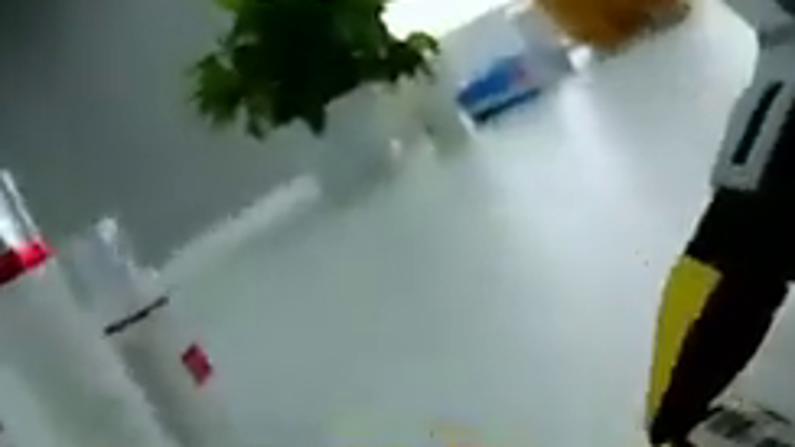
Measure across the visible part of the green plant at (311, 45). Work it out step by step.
Real size ≈ 29.9 cm
Endpoints: (197, 63), (391, 34)
Size in the image = √((391 − 197)² + (63 − 34)²) = 196 px
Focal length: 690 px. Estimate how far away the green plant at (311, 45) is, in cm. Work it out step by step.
Depth = focal length × real size ÷ size in the image = 690 × 29.9 ÷ 196 = 105.3 cm
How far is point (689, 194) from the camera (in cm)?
33.7
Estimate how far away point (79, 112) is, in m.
3.00
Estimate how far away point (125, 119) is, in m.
2.92
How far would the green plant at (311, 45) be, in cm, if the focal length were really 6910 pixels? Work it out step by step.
Depth = focal length × real size ÷ size in the image = 6910 × 29.9 ÷ 196 = 1054.1 cm
